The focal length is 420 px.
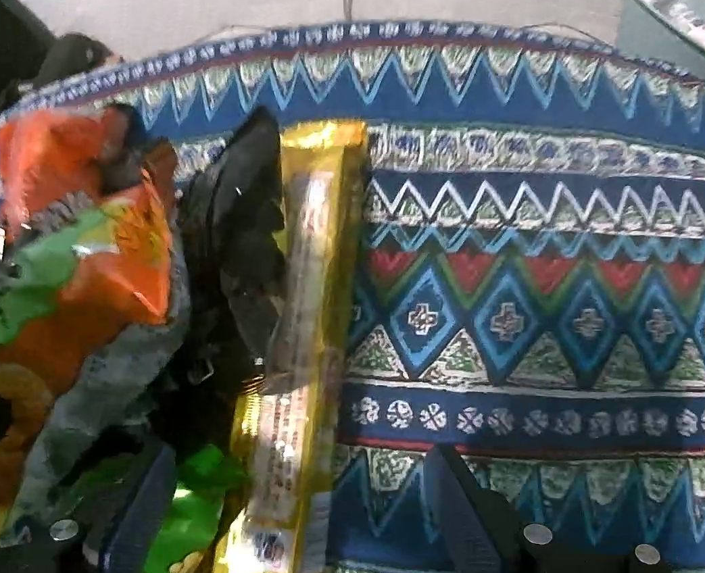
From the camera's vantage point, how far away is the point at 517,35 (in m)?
0.193

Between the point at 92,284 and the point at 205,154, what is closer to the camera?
the point at 92,284

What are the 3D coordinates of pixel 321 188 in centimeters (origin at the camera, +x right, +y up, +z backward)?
(-1.2, 4.0, -16.6)

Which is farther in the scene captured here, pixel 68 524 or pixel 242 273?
pixel 242 273

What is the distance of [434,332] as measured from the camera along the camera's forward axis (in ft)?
0.560

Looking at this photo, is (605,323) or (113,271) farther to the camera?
(605,323)

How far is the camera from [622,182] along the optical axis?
0.168 m

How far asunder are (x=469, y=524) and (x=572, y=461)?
8.9 centimetres

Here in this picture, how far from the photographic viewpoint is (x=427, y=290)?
17.8cm

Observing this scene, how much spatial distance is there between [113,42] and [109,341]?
1.037m

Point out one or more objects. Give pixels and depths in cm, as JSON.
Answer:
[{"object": "green packet", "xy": [186, 513], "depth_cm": 11.5}, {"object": "long gold packet", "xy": [308, 364], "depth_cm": 14.1}]

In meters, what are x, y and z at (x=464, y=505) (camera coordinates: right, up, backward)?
(0.027, -0.048, -0.083)

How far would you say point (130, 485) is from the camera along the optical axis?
76 millimetres

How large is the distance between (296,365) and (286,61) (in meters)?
0.178

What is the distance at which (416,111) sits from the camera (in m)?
0.203

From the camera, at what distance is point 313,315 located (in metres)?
0.147

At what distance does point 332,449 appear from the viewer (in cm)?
14.7

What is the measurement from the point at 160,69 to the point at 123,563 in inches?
11.16
